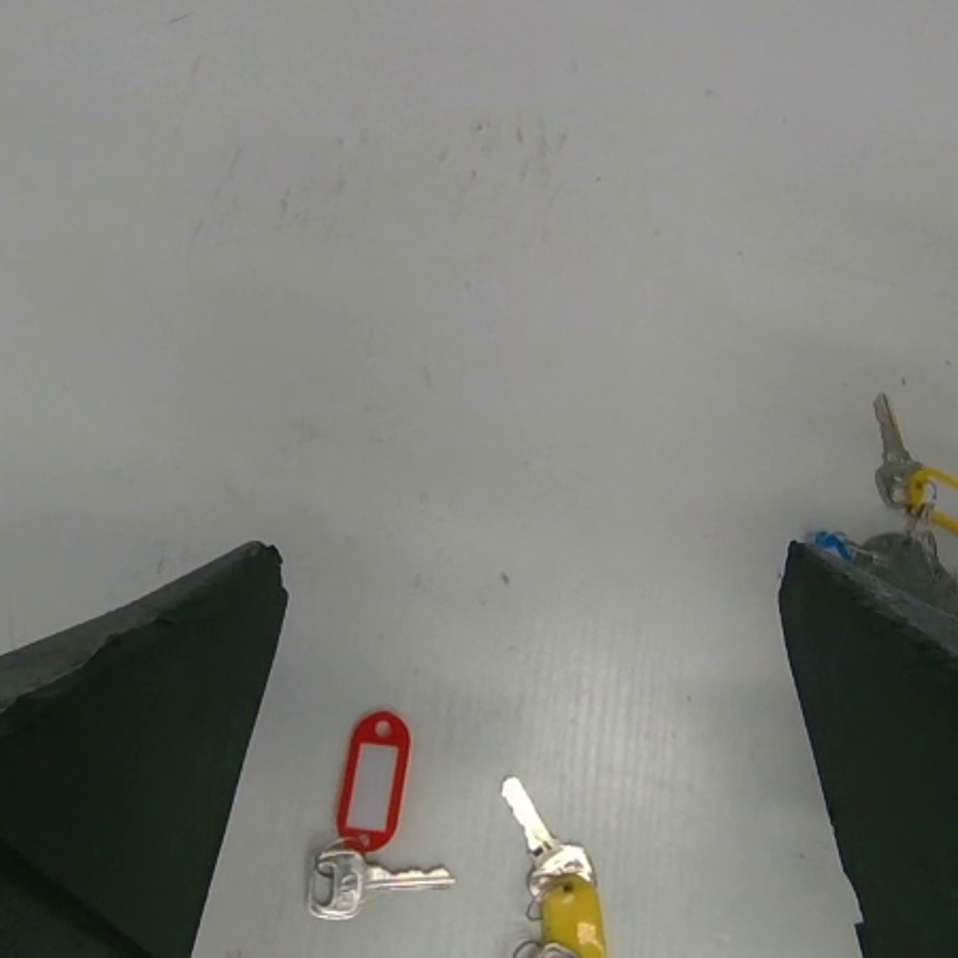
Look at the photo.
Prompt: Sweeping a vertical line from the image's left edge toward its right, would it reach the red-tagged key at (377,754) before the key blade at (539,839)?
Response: yes

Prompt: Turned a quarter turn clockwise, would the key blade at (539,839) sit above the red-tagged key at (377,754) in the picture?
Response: no

